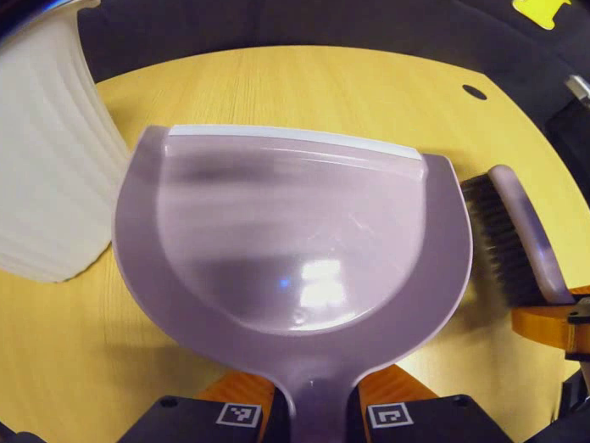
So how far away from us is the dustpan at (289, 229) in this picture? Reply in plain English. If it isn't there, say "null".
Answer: 6.3 inches or so.
